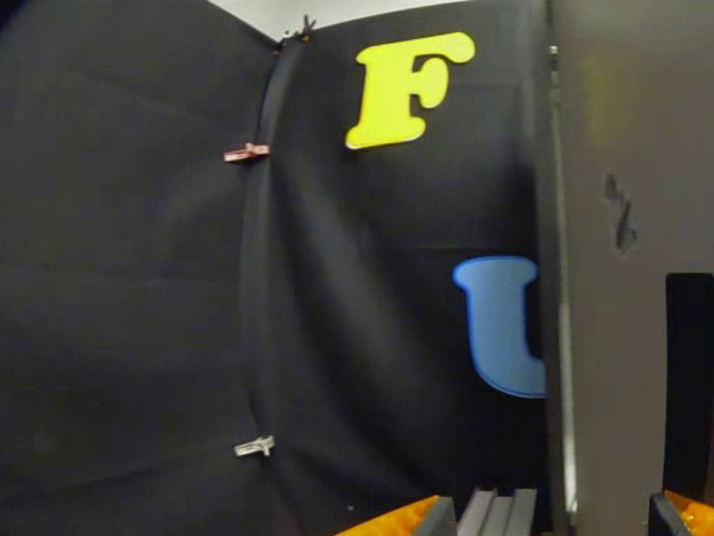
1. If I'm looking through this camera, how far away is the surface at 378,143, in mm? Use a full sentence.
In this image, the depth of the surface at 378,143 is roughly 970 mm.
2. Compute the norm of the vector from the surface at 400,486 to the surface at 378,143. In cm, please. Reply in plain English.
Straight-line distance, the surface at 400,486 to the surface at 378,143: 89.2 cm.
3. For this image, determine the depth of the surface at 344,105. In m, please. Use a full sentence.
The estimated depth of the surface at 344,105 from the camera is 1.010 m.
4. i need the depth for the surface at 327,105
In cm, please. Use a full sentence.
The surface at 327,105 is at a depth of 102.0 cm.
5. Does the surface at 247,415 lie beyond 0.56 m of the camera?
Yes
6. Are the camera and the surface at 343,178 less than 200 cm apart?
Yes
